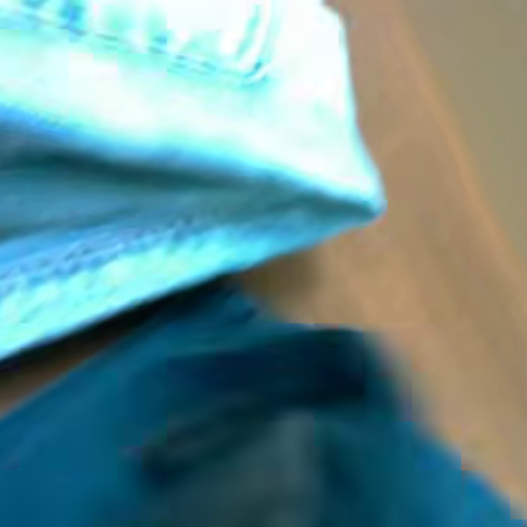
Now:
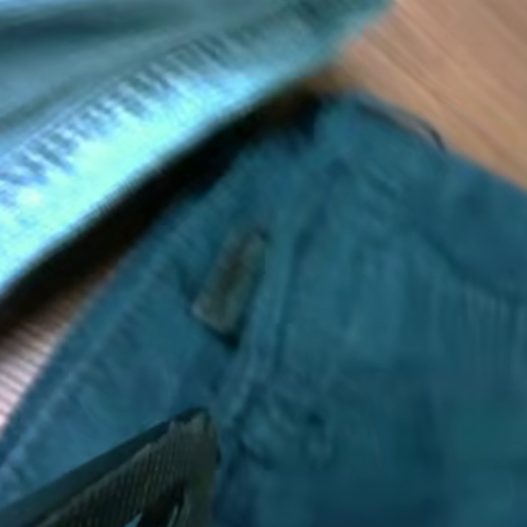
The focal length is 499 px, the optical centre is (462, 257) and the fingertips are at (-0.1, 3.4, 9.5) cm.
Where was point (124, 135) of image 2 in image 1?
[143, 264]
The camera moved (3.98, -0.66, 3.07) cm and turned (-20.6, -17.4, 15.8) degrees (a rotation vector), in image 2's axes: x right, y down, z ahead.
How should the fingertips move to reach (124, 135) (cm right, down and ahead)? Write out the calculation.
Same point in image 1: (143, 264)
Lens distortion: small
With the camera's turn undone = (143, 264) rotated by (20.6, 17.4, -15.8) degrees = (309, 151)
Shift in x = 309 − 124 = 185 px
Pixels from centre = 309 − 462 = -153 px
Depth = (focal length × move right − pixels from centre × move ahead) / shift = (499 × 3.98 − (-153) × 3.07) / 185 = (1986.02 − (-469.71)) / 185 = 2455.73 / 185 = 13.3 cm
Right of the camera = (x − centre x) × depth / focal length = (124 − 462) × 13.3 / 499 = -9.0 cm
Down from the camera = (y − centre y) × depth / focal length = (135 − 257) × 13.3 / 499 = -3.3 cm
From the fingertips = (right, down, depth) − fingertips = (-9.0, -3.3, 13.3) − (-0.1, 3.4, 9.5) = (-8.9, -6.7, 3.8) cm
Would closing now pinch that exact spot? no
